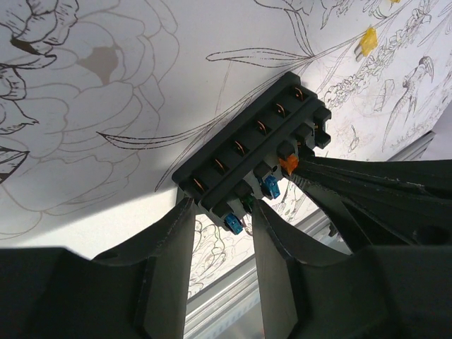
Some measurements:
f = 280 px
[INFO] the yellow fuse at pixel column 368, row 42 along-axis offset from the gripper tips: 11.6 centimeters
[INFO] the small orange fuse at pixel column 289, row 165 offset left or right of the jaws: Right: 4.1 centimeters
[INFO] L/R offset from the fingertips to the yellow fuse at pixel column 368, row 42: Right: 10.9 centimeters
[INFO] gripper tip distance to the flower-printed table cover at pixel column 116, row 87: 7.6 centimeters
